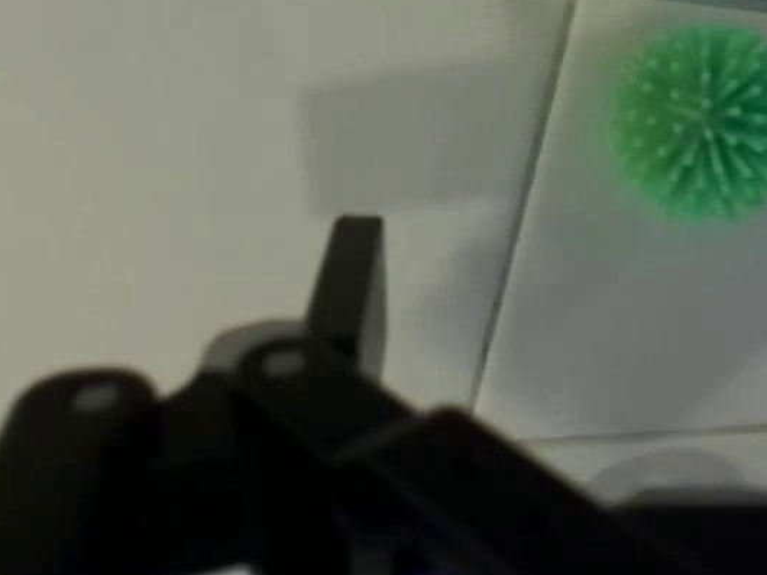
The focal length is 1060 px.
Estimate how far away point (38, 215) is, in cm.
18.9
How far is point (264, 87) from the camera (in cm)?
19.4
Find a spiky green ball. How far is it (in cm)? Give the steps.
Location: (711, 116)
Endpoints: (709, 25), (709, 217)
Apparent size = 217 - 25 = 192 px
Actual size ≈ 3.6 cm
Depth = focal length * actual size / apparent size = 1060 * 3.6 / 192 = 19.9 cm
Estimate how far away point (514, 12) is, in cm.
20.4
